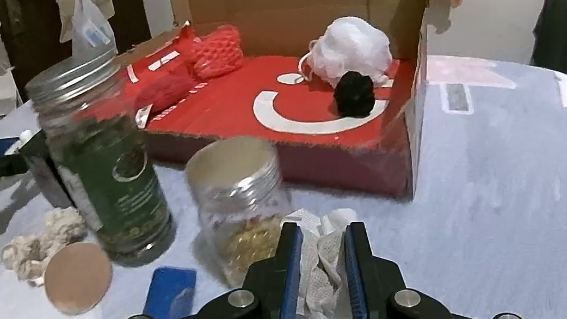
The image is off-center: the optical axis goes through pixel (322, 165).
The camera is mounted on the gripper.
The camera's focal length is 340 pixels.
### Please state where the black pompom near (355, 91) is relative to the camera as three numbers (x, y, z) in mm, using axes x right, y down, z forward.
(30, -49, 287)

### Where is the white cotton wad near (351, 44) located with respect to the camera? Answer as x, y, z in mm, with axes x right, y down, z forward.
(31, -104, 327)

